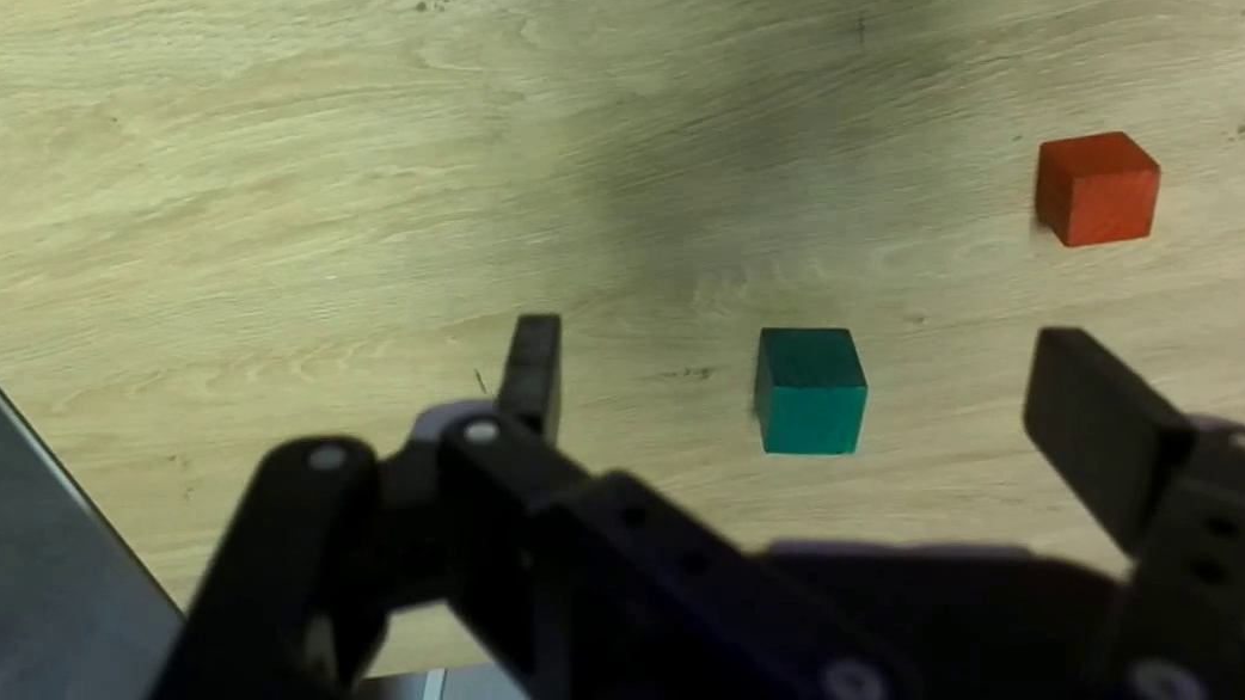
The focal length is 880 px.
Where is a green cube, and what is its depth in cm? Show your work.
Position in the image: (811, 385)
Opposite edges: (810, 454), (812, 329)
Span in pixels = √((812 − 810)² + (454 − 329)²) = 125 px
True span ≈ 7.0 cm
Depth = focal length × true span / span in pixels = 880 × 7.0 / 125 = 49.3 cm
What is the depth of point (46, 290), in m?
0.482
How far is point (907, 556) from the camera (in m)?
0.099
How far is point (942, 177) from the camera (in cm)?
44.4
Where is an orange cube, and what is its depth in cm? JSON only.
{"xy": [1098, 172], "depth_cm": 39.7}
